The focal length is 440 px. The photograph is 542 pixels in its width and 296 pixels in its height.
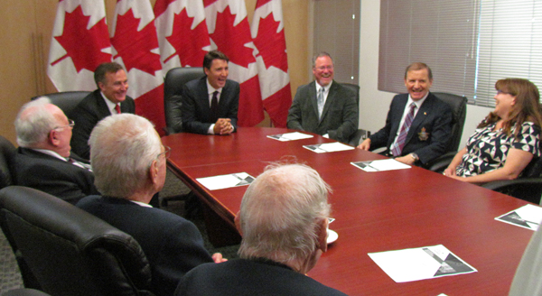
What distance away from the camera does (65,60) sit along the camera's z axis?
15.0 ft

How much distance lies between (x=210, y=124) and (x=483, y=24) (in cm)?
242

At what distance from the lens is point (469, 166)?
2941 mm

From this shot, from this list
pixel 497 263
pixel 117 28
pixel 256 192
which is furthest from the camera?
pixel 117 28

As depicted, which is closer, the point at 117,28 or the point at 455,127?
the point at 455,127

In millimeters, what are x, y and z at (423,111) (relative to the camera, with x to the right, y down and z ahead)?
(1148, -276, 3355)

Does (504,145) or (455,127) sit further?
(455,127)

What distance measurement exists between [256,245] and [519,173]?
2.28m

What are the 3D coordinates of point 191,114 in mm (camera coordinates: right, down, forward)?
(-725, -307, 4035)

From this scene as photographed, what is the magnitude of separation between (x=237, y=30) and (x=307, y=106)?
1611 millimetres

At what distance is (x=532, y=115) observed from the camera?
2609mm

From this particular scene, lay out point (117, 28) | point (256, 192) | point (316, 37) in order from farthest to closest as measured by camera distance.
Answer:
point (316, 37) → point (117, 28) → point (256, 192)

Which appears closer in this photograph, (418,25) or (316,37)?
(418,25)

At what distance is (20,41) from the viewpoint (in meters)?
4.61

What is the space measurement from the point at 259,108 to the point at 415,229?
409 cm

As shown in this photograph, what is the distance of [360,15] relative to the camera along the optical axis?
515 centimetres

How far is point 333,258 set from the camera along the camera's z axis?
1.45m

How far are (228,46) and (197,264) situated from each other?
4397mm

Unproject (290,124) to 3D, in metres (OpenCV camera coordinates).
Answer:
(0.19, -0.23, 4.26)

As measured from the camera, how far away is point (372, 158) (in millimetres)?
2828

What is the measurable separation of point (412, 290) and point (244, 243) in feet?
1.88

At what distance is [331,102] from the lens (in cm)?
416

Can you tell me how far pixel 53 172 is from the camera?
191 centimetres
